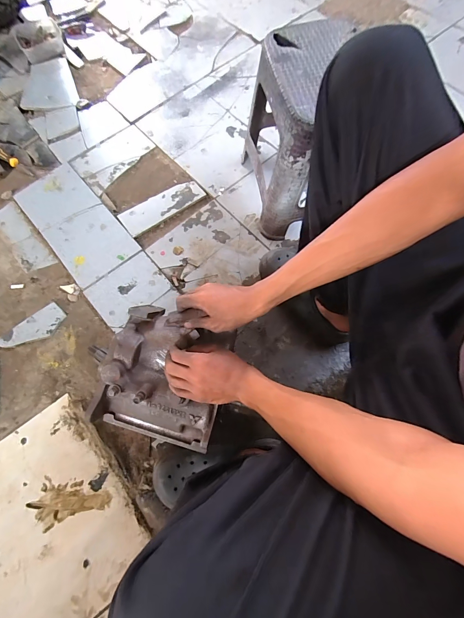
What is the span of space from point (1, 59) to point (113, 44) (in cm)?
39.1

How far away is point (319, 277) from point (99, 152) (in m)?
0.835

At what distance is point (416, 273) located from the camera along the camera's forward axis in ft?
1.385

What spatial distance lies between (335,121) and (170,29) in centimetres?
113.7

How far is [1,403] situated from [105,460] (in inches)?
11.27

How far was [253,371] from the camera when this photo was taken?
1.403 feet

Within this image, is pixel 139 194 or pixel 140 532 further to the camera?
pixel 139 194

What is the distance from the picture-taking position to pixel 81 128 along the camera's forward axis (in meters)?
0.935

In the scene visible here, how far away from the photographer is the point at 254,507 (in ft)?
0.716

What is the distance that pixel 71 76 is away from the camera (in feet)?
3.304

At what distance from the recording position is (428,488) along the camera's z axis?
0.626 ft

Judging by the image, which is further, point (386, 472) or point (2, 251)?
point (2, 251)

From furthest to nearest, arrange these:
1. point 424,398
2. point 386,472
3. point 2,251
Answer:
point 2,251 → point 424,398 → point 386,472

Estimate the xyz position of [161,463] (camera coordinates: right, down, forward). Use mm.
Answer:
(-140, 300, 544)

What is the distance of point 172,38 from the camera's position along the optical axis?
1.105 metres

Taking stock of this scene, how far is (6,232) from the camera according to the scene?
2.584ft

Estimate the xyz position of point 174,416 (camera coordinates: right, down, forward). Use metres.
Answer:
(-0.101, 0.183, 0.480)

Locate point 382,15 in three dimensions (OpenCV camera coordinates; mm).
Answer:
(503, -1009, 1159)

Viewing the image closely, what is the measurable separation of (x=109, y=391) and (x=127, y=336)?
9.9 centimetres

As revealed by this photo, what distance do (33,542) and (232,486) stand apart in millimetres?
595

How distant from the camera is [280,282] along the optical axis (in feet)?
1.373

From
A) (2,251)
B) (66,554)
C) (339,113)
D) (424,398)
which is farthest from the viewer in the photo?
(2,251)

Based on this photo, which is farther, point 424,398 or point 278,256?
point 278,256
